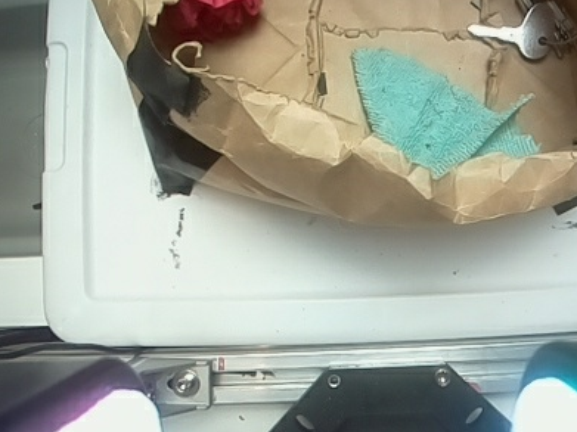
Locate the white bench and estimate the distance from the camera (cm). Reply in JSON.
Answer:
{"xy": [374, 254], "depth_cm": 30.8}

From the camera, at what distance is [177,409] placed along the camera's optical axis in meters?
0.318

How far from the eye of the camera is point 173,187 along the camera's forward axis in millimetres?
318

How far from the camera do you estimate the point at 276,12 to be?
1.045ft

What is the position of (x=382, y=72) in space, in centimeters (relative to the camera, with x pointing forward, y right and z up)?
(30.6, 6.0, 9.1)

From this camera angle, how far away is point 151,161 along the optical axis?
0.326 m

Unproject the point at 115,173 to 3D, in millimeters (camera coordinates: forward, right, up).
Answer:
(327, -114, 28)

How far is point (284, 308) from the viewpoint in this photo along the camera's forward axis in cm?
31.0

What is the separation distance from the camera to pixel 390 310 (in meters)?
0.305

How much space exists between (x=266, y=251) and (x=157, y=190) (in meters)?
0.082

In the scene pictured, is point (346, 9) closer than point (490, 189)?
No

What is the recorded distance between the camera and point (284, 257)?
0.313 meters

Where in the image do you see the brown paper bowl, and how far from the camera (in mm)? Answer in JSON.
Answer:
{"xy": [316, 149], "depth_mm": 195}

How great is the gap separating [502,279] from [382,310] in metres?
0.079

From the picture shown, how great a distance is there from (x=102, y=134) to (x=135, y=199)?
50 mm

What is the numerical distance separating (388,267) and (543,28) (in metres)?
0.185

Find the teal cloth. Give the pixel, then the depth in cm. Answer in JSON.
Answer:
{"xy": [436, 108], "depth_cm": 29.9}

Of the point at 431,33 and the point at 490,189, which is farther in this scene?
the point at 431,33

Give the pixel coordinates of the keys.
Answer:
(529,30)

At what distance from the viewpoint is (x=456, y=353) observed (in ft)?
0.994
